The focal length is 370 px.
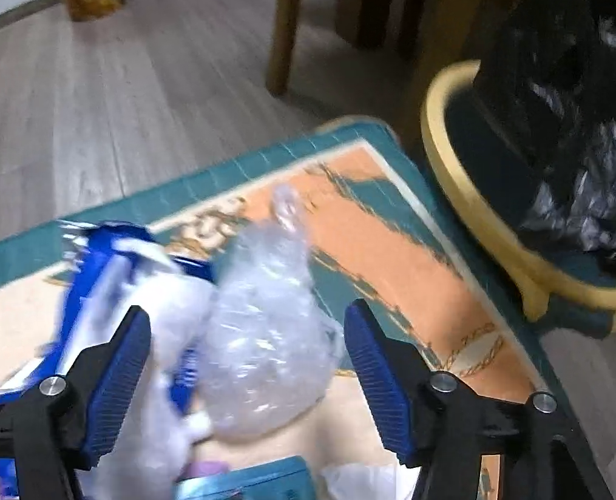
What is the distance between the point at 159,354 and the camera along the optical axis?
5.16 inches

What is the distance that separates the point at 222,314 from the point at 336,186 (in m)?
0.126

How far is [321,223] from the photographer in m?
0.233

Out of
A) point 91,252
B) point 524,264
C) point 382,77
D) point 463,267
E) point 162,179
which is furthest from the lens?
point 382,77

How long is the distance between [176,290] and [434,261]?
0.509 ft

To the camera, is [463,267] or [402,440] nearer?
[402,440]

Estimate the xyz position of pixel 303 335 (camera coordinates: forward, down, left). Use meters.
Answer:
(0.163, 0.038, 0.001)

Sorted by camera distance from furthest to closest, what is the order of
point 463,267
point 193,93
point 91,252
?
point 193,93 > point 463,267 > point 91,252

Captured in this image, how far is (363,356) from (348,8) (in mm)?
854

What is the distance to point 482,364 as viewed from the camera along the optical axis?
0.640ft

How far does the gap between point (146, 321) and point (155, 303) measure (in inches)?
1.25

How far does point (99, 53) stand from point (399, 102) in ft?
2.377

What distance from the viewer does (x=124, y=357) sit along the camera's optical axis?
0.087 metres

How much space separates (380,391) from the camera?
0.088m

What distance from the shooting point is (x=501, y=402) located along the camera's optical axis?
0.253 ft

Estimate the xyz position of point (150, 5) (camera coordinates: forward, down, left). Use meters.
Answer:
(0.880, -0.740, 0.456)

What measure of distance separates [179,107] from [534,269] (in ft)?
2.076

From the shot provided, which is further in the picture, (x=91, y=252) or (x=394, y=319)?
(x=394, y=319)

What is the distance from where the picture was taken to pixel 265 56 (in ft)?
2.413

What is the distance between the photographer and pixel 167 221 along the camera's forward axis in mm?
223

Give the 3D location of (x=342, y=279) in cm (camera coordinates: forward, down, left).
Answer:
(21.6, 1.7, -2.0)

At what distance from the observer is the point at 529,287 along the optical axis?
197mm

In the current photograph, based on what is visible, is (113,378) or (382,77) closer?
(113,378)
